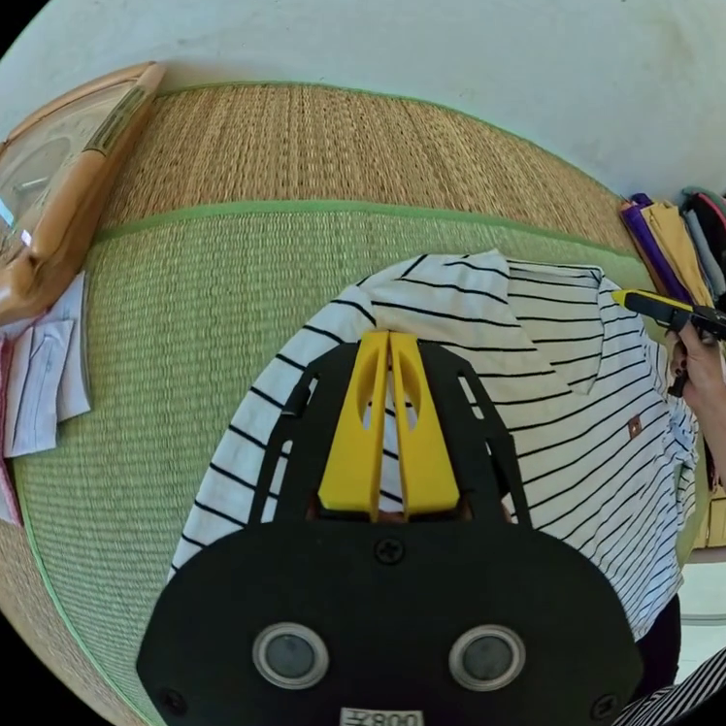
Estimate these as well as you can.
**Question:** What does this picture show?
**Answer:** A black gripper with yellow fingers is held over a striped garment spread on a woven mat, with another yellow-tipped tool held by a hand at the right.

**Question:** How far apart, point to point, are the woven green mat located at (x=163, y=337) and the point located at (x=580, y=414) in mm? Just the number.
**Answer:** 371

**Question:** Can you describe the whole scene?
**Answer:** A white top with dark stripes is laid out on a green and tan woven mat, beneath a black gripper with yellow fingers. A hand on the right holds a similar yellow-tipped tool, near a row of folded fabrics in several colours. On the left are a wood-coloured framed object with a clear front and some folded pale cloth, and a plain pale surface lies beyond the mat.

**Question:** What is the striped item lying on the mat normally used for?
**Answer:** Wearing on the upper body

**Question:** Is the point located at (x=580, y=414) nearer the camera than the spot at (x=515, y=154), or is it the reverse?
**Answer:** point located at (x=580, y=414)

**Question:** Check if the woven green mat located at (x=163, y=337) is closer to camera than the spot at (x=212, y=191). (yes/no)
**Answer:** yes

